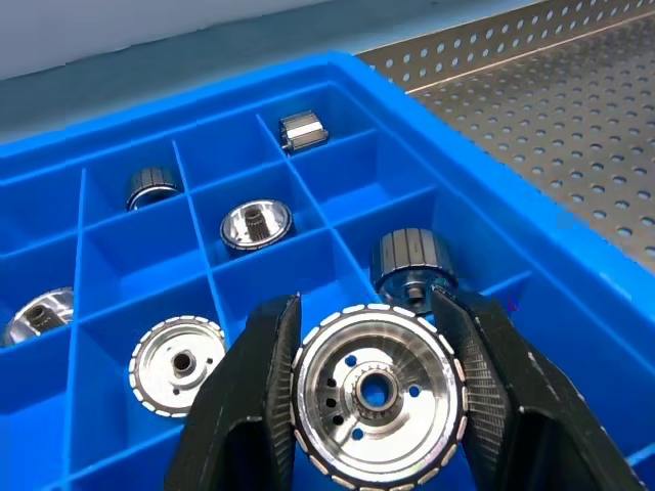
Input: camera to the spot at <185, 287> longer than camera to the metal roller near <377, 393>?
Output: yes
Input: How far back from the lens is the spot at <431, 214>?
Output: 18.1 centimeters
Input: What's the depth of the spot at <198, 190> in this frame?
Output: 18.9 centimeters
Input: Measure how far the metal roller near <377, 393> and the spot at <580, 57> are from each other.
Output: 41.8 centimeters
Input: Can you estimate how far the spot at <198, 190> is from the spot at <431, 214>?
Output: 10.8 centimeters
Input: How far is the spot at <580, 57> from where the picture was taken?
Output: 37.2 centimeters
